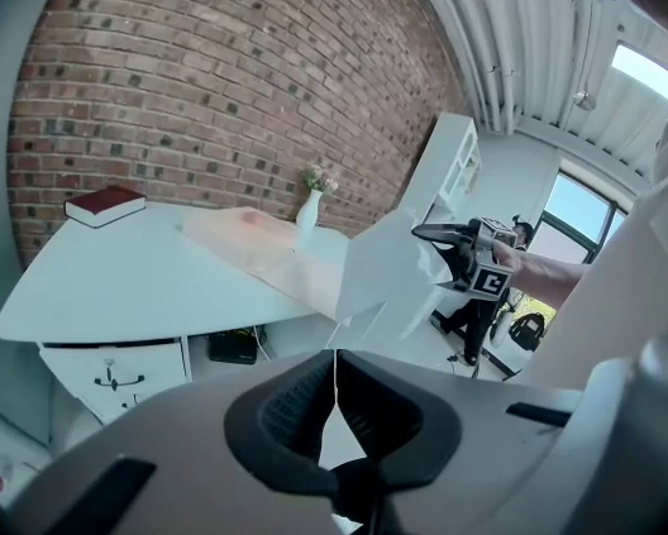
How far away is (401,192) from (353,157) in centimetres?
72.3

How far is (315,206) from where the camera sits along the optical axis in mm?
950

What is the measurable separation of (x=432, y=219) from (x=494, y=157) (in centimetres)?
133.7

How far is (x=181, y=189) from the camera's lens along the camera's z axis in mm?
597

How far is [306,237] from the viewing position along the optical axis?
0.887 m

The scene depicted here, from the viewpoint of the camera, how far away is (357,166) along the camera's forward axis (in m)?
1.097

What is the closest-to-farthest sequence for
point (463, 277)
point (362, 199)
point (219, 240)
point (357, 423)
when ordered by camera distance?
1. point (357, 423)
2. point (463, 277)
3. point (219, 240)
4. point (362, 199)

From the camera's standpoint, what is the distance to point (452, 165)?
1.194 m

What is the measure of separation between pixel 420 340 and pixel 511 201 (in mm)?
2026

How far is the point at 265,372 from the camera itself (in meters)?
0.081

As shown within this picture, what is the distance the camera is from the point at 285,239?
0.748 metres

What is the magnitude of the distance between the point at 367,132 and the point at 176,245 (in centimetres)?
112.8

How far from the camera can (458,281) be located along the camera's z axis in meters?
0.282

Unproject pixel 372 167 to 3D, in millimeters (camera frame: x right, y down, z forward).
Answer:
(260, -676, 1180)

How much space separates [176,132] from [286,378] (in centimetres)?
85.0

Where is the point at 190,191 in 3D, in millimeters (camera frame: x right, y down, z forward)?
(-574, -298, 626)

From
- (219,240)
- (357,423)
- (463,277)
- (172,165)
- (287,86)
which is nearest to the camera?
(357,423)

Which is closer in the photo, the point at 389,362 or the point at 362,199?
the point at 389,362

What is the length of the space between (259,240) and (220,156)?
395mm

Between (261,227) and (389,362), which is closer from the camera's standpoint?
(389,362)

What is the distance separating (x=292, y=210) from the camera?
99.8 cm

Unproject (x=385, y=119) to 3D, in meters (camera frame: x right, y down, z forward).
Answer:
(0.324, -0.938, 0.998)

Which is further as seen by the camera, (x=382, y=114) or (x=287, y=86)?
(x=382, y=114)
